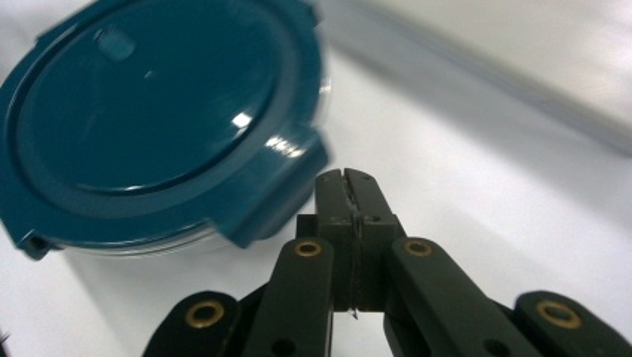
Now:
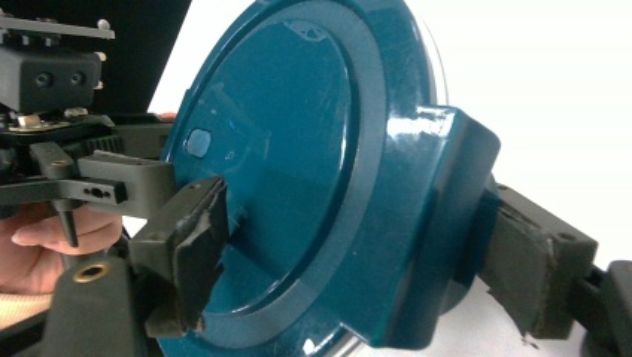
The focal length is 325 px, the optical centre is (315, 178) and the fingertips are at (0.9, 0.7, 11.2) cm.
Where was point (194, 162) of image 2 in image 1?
[100, 61]
